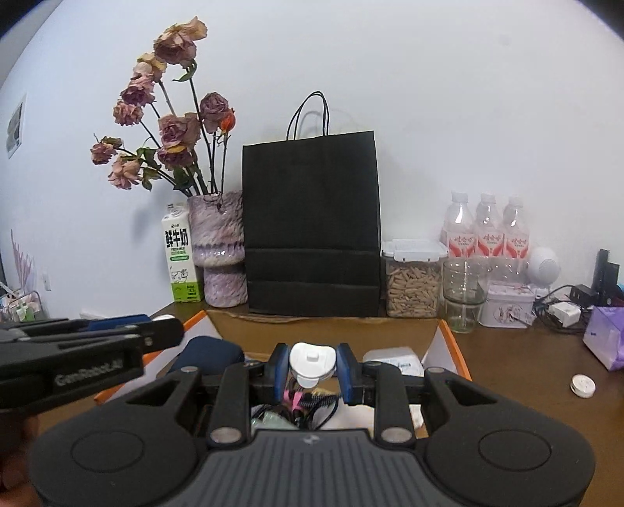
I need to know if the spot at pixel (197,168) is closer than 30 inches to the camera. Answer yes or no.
yes
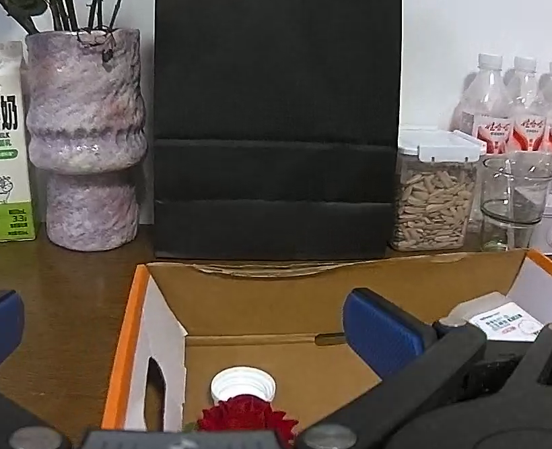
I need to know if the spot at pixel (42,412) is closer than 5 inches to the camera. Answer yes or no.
no
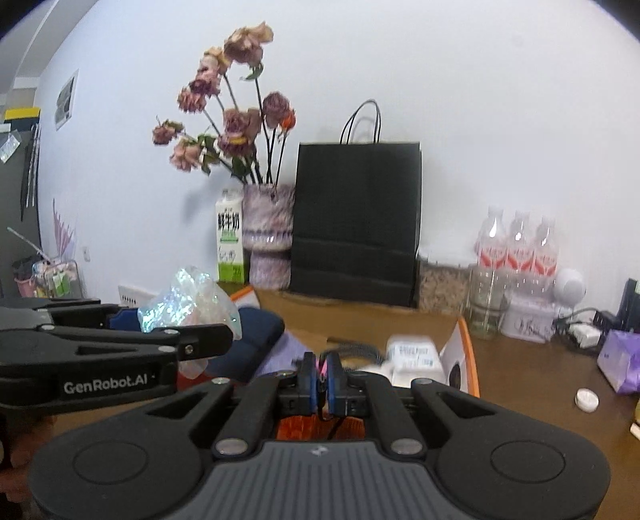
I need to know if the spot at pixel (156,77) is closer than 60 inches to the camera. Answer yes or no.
yes
